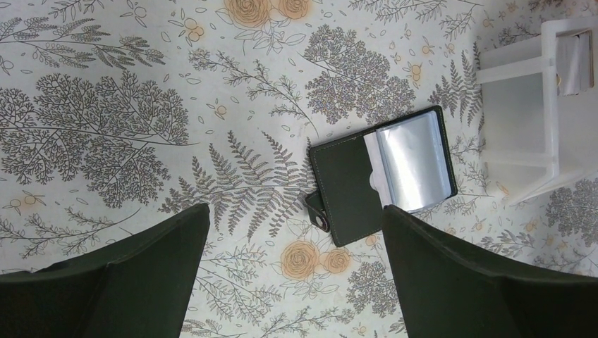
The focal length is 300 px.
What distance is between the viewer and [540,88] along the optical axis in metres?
0.281

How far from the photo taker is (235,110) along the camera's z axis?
0.262 m

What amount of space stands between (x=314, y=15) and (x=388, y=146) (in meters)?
0.142

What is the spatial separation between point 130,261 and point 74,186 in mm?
198

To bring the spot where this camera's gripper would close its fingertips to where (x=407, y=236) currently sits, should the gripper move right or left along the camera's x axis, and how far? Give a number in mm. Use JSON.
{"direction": "right", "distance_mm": 44}

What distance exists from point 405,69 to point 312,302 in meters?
0.257

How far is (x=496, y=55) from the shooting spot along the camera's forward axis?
32.2cm

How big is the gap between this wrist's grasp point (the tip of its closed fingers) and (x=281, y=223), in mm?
142

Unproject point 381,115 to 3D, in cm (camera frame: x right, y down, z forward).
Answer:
(8.2, -5.7, 30.7)

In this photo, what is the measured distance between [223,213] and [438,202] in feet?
0.755

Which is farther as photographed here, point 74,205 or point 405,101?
point 405,101

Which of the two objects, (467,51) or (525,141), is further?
(467,51)

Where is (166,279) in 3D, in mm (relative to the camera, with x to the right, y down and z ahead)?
(-46, 37, 103)

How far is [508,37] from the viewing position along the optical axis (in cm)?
34.7

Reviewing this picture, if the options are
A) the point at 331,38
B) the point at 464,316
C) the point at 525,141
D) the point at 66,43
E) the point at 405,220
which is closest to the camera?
the point at 464,316

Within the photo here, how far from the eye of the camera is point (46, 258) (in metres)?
0.231

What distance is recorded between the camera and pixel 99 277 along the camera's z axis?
0.069 metres

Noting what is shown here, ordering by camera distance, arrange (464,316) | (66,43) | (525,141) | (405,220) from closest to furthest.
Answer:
(464,316) < (405,220) < (66,43) < (525,141)

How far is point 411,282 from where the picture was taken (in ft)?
0.372

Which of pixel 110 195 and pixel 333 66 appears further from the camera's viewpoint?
pixel 333 66

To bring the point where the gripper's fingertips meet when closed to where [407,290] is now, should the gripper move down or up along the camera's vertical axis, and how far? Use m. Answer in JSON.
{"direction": "down", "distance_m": 0.027}

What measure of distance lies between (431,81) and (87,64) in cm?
31.6

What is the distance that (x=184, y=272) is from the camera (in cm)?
11.9

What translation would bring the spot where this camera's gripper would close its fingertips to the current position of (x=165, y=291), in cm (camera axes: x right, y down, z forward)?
(-4.4, 2.2, -4.7)

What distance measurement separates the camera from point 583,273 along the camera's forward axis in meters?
0.443

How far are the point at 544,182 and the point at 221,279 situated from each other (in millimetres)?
325

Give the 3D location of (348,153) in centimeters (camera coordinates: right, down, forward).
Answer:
(4.6, -1.8, 29.3)
